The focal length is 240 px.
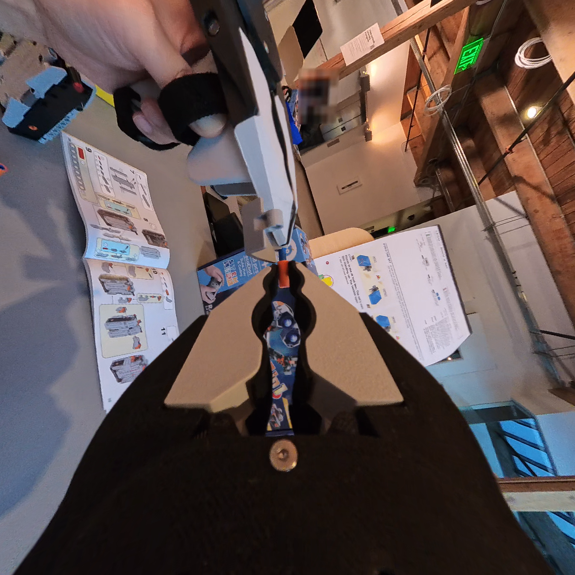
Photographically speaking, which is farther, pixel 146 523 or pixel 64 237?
pixel 64 237

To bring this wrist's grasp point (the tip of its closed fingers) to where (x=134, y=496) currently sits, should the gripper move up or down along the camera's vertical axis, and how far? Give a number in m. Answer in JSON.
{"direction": "down", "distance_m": 0.052}

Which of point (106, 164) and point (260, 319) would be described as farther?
point (106, 164)

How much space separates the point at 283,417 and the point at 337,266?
302 mm

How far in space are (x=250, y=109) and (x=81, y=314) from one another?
298 millimetres

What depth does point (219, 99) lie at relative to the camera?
122 millimetres

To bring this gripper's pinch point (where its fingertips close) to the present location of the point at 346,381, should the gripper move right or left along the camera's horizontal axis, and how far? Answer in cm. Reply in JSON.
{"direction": "right", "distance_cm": 1.9}

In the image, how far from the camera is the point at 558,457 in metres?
3.030

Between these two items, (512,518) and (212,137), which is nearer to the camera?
(512,518)

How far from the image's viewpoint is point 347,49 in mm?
2836

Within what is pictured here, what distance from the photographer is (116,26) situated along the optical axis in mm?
116

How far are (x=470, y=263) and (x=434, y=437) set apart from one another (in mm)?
4931

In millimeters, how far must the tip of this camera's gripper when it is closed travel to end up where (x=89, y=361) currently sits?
268

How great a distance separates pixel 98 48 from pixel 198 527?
0.206m

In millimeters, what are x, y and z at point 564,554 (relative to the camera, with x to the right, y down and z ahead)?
(3490, 3362, 3041)

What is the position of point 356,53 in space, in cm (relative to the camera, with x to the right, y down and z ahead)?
(80.4, -271.4, 279.7)

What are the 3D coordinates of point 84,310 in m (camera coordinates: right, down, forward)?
(-0.237, 0.027, 0.282)

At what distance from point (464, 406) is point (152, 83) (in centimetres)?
526.3

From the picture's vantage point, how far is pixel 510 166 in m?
3.292

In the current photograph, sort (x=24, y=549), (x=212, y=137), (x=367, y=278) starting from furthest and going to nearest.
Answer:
1. (x=367, y=278)
2. (x=24, y=549)
3. (x=212, y=137)

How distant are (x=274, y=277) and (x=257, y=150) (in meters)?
0.064

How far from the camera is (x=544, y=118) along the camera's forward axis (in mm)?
2909

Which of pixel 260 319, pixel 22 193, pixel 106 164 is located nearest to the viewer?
pixel 260 319

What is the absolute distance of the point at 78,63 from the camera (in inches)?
5.65

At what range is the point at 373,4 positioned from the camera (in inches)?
183.59

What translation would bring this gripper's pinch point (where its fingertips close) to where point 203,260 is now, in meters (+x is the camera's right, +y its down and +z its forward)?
(-0.179, -0.044, 0.362)

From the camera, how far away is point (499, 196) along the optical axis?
386.0 cm
